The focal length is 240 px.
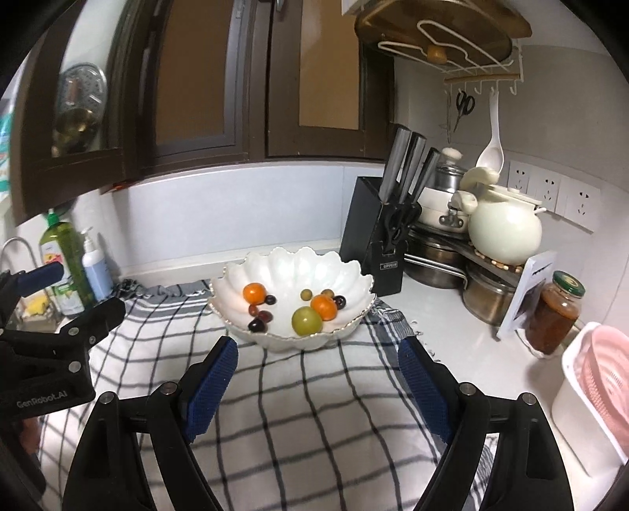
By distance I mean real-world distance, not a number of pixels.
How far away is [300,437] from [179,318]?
1.046 ft

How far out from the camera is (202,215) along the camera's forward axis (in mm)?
483

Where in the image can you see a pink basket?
[606, 377]

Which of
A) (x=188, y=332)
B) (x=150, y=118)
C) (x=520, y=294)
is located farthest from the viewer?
(x=150, y=118)

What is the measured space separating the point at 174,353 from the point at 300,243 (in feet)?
1.25

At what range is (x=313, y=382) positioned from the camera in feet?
0.99

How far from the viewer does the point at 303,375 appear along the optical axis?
1.029 feet

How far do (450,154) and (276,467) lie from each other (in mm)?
643

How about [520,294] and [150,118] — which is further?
[150,118]

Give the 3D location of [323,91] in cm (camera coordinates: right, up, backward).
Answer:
(1.3, 46.3, -50.4)

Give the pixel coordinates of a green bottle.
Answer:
(65, 259)

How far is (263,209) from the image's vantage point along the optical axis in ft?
1.72

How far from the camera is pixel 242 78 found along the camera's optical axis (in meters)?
0.47

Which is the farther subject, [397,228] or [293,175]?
[293,175]

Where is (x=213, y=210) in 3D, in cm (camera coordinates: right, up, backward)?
(-23.0, 13.1, -48.8)

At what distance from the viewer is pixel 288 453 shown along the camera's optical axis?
20.9 cm

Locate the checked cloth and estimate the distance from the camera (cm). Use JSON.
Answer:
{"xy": [306, 412], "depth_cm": 26.0}

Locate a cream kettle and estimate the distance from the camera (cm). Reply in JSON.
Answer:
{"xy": [504, 231], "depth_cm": 31.2}

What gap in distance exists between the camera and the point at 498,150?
1.153 ft

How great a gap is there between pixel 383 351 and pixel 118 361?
44.7 cm

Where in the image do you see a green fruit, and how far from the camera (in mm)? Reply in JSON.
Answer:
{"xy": [306, 321], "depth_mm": 357}

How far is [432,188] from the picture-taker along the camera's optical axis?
479 mm

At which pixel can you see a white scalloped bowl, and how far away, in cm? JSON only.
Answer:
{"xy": [345, 271], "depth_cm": 48.4}
